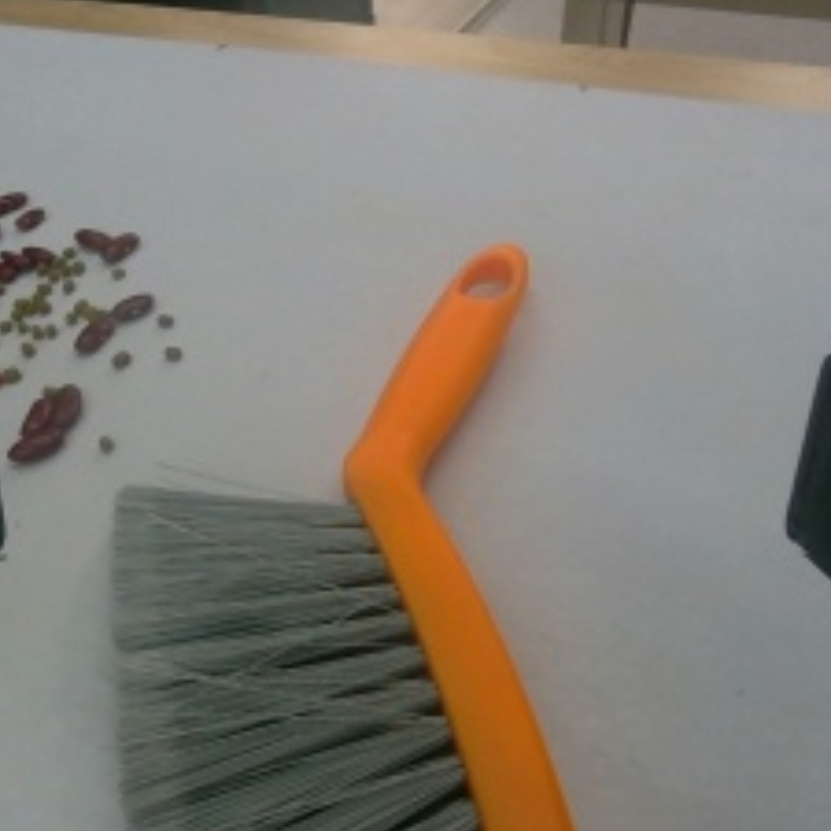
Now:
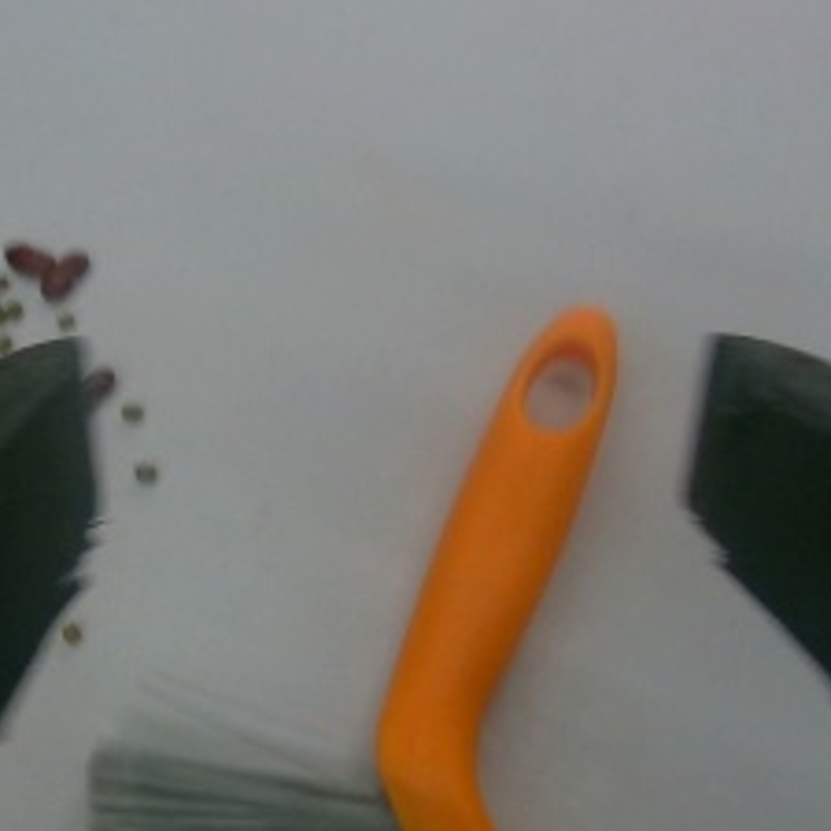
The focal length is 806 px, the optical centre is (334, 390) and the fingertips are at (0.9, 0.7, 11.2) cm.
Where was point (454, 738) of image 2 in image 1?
[409, 461]
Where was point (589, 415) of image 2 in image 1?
[508, 294]
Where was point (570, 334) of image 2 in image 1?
[496, 255]
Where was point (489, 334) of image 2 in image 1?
[437, 268]
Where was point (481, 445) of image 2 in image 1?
[429, 313]
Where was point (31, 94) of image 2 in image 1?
[102, 155]
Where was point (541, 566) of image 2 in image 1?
[473, 376]
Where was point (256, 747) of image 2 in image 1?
[249, 490]
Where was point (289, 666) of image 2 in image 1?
[279, 455]
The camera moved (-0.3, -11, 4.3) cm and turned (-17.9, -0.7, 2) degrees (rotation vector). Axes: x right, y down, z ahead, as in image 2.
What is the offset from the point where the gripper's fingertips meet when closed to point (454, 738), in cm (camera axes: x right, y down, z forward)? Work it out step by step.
Same point in image 1: (409, 461)
Lens distortion: small
With the camera's turn undone = (409, 461) rotated by (17.9, 0.7, -2) degrees = (419, 203)
Parallax in y = 203 - 738 = -535 px
Pixels from centre = 203 - 390 = -187 px
Depth = (focal length × move down - pixels from centre × move ahead) / parallax = (806 × (-11) - (-187) × 4.3) / (-535) = (-8866 - (-804.1)) / (-535) = -8061.9 / (-535) = 15.1 cm
Right of the camera = (x - centre x) × depth / focal length = (454 - 334) × 15.1 / 806 = 2.2 cm
Down from the camera = (y - centre y) × depth / focal length = (738 - 390) × 15.1 / 806 = 6.5 cm
From the fingertips = (right, down, depth) - fingertips = (2.2, 6.5, 15.1) - (0.9, 0.7, 11.2) = (1.3, 5.8, 3.9) cm
Would closing now pinch that exact spot? no
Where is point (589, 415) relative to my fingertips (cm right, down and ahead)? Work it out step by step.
Same point in image 1: (508, 294)
Lens distortion: small
With the camera's turn undone = (508, 294) rotated by (17.9, 0.7, -2) degrees = (527, 12)
Parallax in y = 12 - 415 = -403 px
Pixels from centre = 12 - 390 = -378 px
Depth = (focal length × move down - pixels from centre × move ahead) / parallax = (806 × (-11) - (-378) × 4.3) / (-403) = (-8866 - (-1625.4)) / (-403) = -7240.6 / (-403) = 18.0 cm
Right of the camera = (x - centre x) × depth / focal length = (589 - 334) × 18.0 / 806 = 5.7 cm
Down from the camera = (y - centre y) × depth / focal length = (415 - 390) × 18.0 / 806 = 0.6 cm
From the fingertips = (right, down, depth) - fingertips = (5.7, 0.6, 18.0) - (0.9, 0.7, 11.2) = (4.8, -0.1, 6.8) cm
Would closing now pinch that exact spot? no
